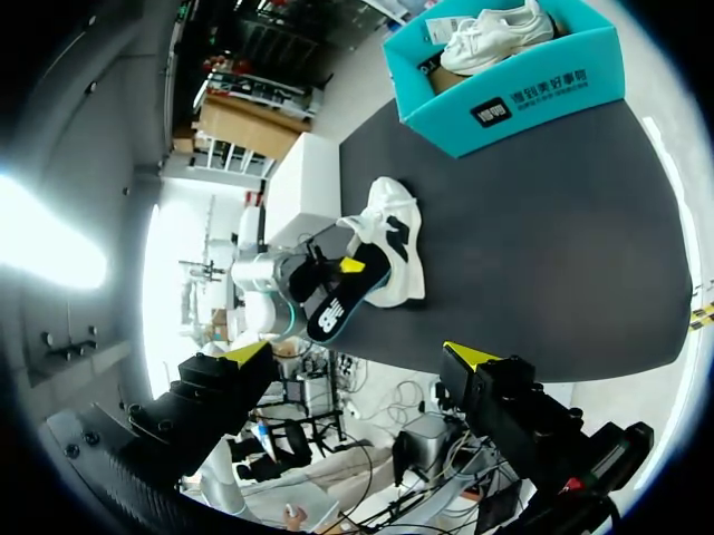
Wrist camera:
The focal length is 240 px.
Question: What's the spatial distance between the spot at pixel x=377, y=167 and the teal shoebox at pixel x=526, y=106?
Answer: 16.7 in

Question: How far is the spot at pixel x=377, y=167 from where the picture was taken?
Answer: 23.6 in

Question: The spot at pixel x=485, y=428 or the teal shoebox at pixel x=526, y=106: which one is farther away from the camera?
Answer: The teal shoebox at pixel x=526, y=106

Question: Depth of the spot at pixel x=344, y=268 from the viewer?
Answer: 17.3 in

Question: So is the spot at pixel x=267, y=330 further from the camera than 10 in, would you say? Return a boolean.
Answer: True

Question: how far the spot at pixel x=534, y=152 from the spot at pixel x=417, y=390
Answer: 56.2 in

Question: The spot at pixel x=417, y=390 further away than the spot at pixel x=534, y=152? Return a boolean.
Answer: True

